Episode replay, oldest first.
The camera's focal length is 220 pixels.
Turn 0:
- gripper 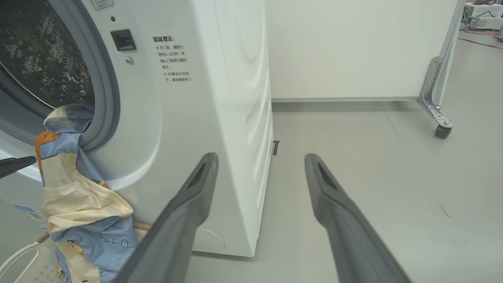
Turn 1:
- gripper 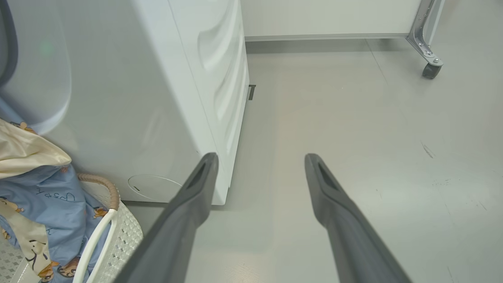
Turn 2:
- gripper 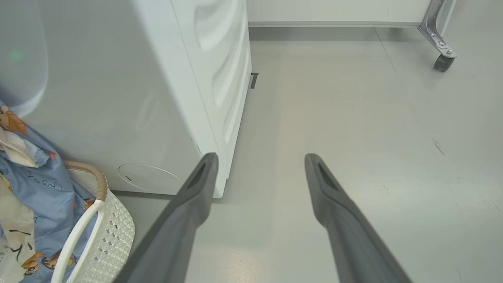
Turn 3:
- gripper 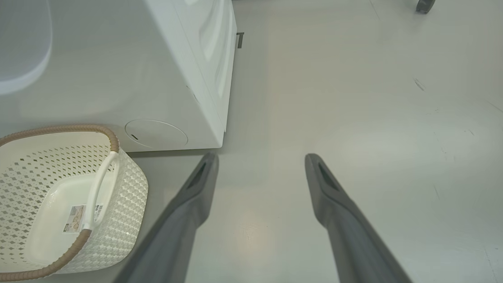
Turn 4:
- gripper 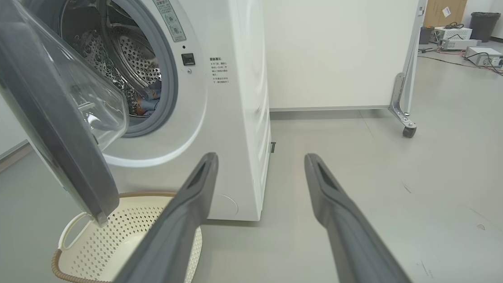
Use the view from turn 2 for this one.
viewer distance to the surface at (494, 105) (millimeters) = 588
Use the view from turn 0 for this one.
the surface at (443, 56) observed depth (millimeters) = 842
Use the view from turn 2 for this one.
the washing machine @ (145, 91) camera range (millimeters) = 235
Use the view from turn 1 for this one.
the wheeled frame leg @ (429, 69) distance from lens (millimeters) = 758
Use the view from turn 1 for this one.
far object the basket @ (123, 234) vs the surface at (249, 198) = surface at (249, 198)
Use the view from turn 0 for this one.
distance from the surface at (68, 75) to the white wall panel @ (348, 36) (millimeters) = 908
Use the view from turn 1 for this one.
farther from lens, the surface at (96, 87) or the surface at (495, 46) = surface at (495, 46)
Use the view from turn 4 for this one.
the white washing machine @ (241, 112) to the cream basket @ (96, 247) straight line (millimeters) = 514
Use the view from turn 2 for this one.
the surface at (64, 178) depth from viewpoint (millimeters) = 344
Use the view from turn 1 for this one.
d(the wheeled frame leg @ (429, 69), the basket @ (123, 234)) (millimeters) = 992
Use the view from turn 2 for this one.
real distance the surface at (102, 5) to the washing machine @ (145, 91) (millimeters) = 79
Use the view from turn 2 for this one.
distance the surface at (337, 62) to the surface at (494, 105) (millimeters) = 459
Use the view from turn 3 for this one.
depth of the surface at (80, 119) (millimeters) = 387
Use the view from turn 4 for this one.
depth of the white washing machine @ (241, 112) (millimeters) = 443
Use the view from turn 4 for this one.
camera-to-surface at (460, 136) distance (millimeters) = 961
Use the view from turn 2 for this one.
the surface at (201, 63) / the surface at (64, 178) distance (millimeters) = 283
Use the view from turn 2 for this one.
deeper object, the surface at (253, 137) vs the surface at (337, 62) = surface at (337, 62)
